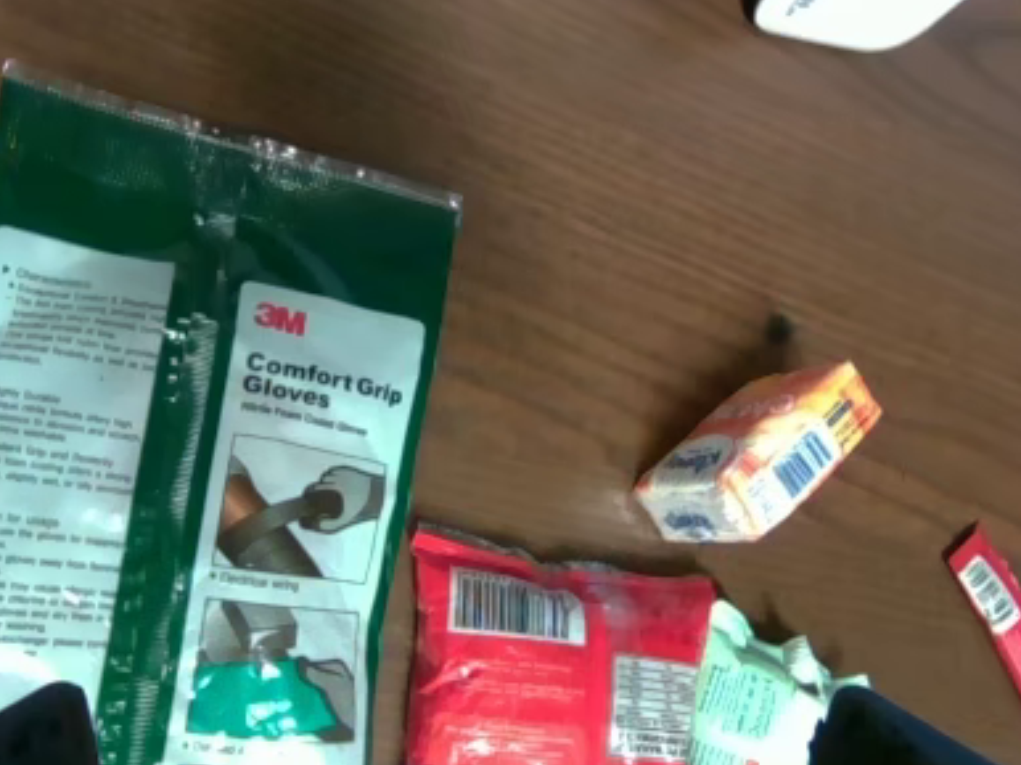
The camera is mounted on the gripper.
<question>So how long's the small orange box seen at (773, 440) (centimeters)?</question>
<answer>I make the small orange box seen at (773, 440) about 8.7 cm.</answer>
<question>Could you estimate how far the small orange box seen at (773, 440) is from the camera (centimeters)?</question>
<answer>Looks like 28.0 cm.</answer>
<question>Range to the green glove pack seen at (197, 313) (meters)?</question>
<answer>The camera is 0.253 m from the green glove pack seen at (197, 313).</answer>
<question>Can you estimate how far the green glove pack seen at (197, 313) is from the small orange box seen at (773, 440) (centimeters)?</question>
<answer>About 18.6 cm.</answer>
